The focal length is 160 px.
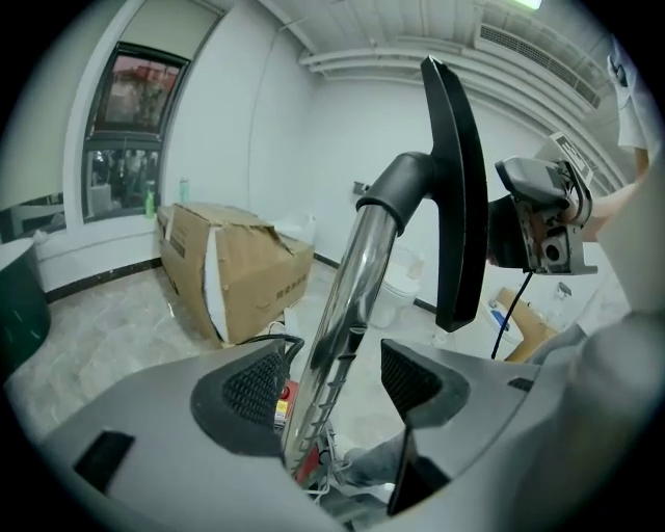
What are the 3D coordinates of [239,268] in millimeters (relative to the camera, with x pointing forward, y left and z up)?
(574, 383, -22)

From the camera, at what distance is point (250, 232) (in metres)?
0.597

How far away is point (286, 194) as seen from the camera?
196.9 cm

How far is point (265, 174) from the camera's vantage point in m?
1.605

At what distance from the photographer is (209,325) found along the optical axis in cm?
56.4

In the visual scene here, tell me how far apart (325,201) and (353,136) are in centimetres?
83.7

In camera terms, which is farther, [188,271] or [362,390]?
[362,390]

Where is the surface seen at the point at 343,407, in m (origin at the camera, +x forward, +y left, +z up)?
(0.595, -0.041, -0.698)

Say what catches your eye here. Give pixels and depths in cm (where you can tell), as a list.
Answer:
- flat black nozzle [458, 197]
- chrome vacuum wand [347, 301]
- cardboard box [235, 270]: 55.6 cm

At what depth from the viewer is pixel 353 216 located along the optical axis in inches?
68.58

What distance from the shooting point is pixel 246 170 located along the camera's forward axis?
4.595ft

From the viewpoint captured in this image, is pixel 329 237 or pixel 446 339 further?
pixel 329 237

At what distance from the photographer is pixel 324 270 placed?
1.859m

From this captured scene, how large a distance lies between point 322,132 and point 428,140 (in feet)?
4.069

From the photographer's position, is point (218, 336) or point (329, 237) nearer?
point (218, 336)

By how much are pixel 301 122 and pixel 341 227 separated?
151.6cm

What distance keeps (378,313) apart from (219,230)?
3.701 ft

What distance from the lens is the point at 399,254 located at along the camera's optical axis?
1.398m
